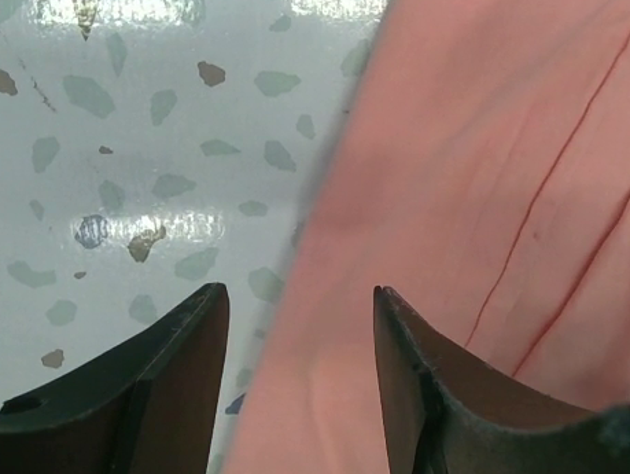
<question>checking depth order, the spot at (114, 323) or the spot at (161, 57) nearer the camera?</question>
<answer>spot at (161, 57)</answer>
<question>depth from camera for the spot at (540, 204)
Measure in inches. Roughly is fine. Leave out the unit.</question>
<answer>9</answer>
<question>The spot at (271, 226) is how far from the camera? Measure in inches. Roughly is fine. Leave out the unit.</question>
<answer>9</answer>
<question>At what distance from the camera does the spot at (599, 6) appear? Measure in inches. Roughly is fine. Leave out the unit.</question>
<answer>8</answer>
<question>Could you tell me how far apart the spot at (114, 323) and the spot at (599, 6) really are? Measure in inches. Roughly is fine. Leave out the unit.</question>
<answer>9</answer>
